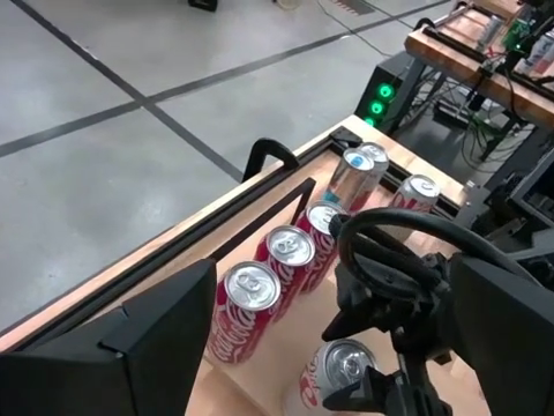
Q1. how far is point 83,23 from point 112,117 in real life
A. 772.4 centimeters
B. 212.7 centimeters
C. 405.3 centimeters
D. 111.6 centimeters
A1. D

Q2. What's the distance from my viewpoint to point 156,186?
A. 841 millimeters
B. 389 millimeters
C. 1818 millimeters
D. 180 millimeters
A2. C

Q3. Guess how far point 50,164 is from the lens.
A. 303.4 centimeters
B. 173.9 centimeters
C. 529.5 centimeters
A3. B

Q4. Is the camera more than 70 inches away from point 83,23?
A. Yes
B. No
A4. A

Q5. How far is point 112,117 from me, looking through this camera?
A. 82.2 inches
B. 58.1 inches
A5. A

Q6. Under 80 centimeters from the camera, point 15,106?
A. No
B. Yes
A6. A

